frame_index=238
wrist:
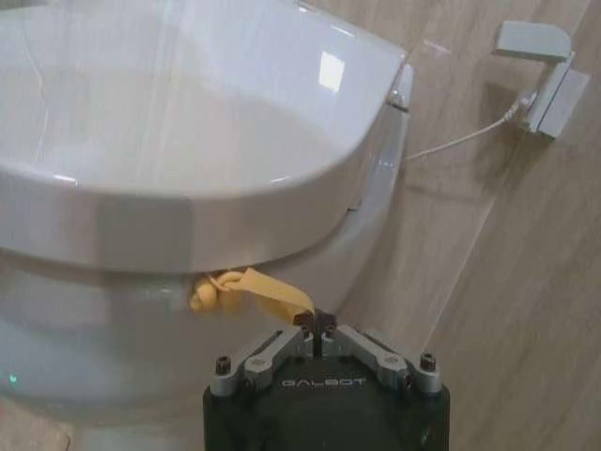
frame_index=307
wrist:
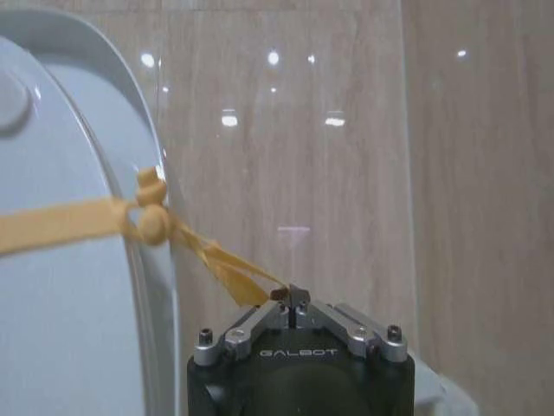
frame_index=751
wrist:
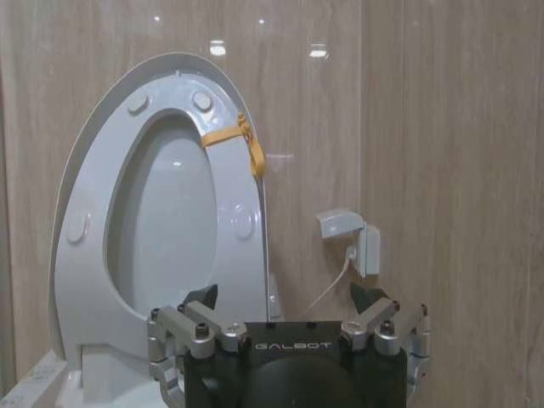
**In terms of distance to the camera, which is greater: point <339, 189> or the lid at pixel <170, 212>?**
point <339, 189>

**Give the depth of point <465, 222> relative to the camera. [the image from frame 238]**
669 millimetres

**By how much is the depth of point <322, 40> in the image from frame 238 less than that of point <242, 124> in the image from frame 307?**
238 millimetres

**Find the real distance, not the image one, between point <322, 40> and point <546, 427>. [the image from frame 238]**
423 millimetres

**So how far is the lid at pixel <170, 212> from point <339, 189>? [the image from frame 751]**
485 millimetres

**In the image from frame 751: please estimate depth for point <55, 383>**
443 millimetres

